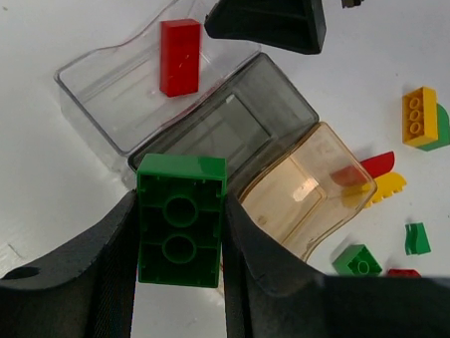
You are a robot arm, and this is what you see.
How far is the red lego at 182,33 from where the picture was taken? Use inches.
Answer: around 13.0 in
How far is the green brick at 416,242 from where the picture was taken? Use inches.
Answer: around 16.1 in
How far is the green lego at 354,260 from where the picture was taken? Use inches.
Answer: around 14.9 in
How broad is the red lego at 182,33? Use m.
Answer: around 0.035 m
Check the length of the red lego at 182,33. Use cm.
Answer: around 6.4 cm
